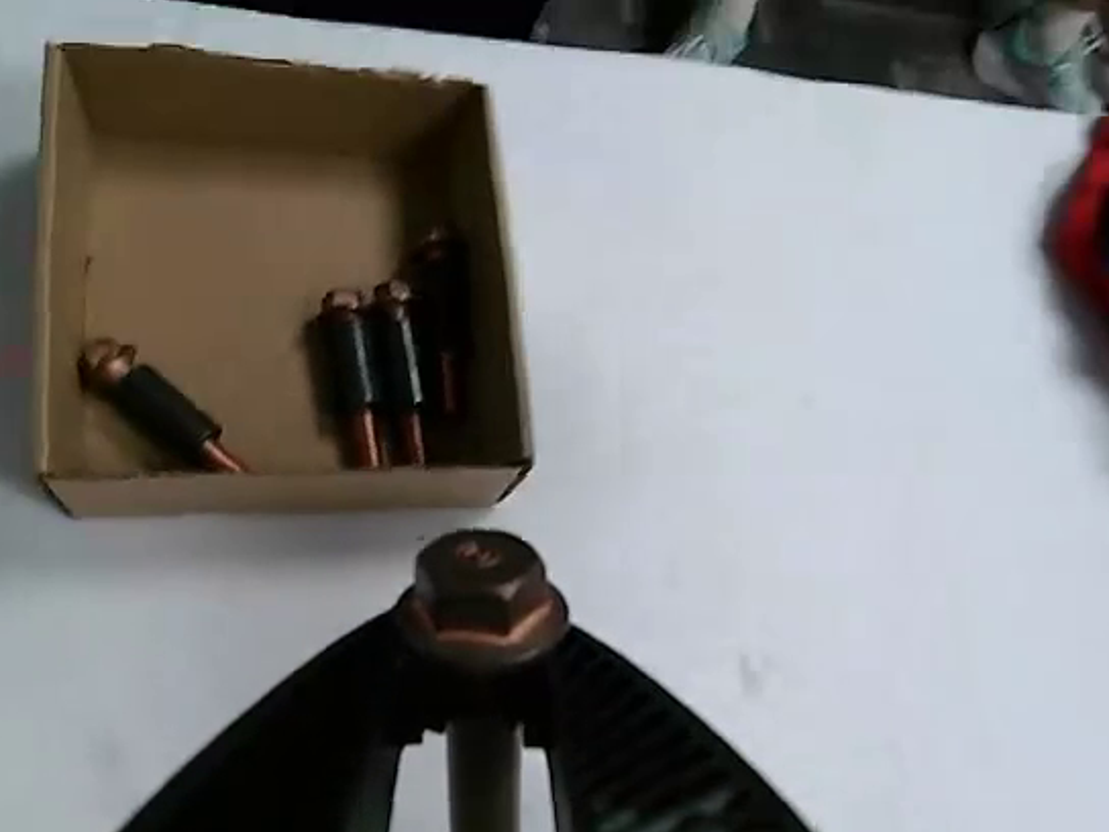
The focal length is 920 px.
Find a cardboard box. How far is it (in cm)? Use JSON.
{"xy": [492, 253], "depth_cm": 33.6}
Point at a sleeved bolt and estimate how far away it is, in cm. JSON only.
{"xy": [153, 402], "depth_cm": 31.1}
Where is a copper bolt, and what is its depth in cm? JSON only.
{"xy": [480, 598], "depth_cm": 11.8}
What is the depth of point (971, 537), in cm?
39.8
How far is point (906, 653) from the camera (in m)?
0.374
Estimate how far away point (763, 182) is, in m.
0.427
